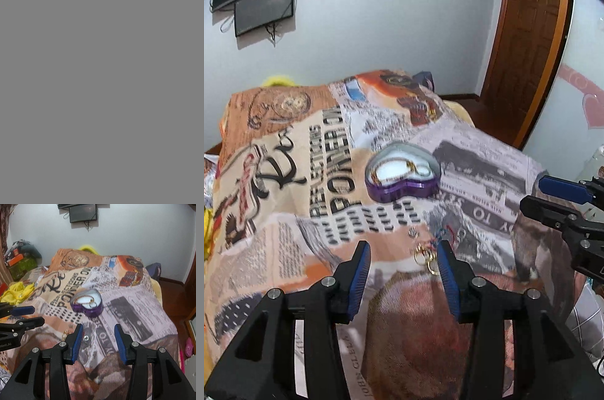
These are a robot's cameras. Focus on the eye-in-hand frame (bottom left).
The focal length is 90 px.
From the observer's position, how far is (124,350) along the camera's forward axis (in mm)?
71

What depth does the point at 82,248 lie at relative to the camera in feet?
4.170

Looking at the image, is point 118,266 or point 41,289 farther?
point 118,266

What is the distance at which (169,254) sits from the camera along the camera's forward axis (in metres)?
1.100

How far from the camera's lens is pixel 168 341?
181 mm

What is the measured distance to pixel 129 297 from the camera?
12.34 inches

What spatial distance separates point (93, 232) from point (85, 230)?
120 millimetres

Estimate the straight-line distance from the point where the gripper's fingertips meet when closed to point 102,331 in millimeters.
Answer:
97

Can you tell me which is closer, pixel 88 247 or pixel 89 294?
pixel 89 294

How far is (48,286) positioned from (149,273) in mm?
1349

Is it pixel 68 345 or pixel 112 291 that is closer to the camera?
pixel 68 345

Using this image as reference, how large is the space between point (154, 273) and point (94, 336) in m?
1.367

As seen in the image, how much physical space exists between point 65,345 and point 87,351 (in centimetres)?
12.9

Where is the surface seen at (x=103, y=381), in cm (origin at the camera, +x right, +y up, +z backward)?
(1.0, -14.7, -12.6)

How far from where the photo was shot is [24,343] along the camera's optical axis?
0.167 m

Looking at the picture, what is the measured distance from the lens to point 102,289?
36.2 cm

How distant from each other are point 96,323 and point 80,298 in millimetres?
106

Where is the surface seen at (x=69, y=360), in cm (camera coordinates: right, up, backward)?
(-2.3, -4.7, -6.2)

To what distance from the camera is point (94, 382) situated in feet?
0.410

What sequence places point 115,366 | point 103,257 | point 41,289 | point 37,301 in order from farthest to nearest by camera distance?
point 103,257, point 41,289, point 37,301, point 115,366

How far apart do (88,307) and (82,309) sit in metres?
0.018

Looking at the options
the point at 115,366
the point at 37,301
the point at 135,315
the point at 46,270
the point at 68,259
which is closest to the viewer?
the point at 115,366

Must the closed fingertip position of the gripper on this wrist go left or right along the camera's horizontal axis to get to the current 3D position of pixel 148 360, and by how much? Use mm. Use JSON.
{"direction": "right", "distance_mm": 44}

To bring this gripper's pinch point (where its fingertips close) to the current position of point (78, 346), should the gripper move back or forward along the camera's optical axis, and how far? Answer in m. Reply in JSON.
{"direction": "back", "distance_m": 0.043}

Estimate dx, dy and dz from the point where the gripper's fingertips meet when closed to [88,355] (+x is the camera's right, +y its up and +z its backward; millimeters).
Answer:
(-21, -74, -47)

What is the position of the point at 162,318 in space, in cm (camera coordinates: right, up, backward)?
(20.2, -5.0, -23.7)

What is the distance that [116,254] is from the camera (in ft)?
4.317
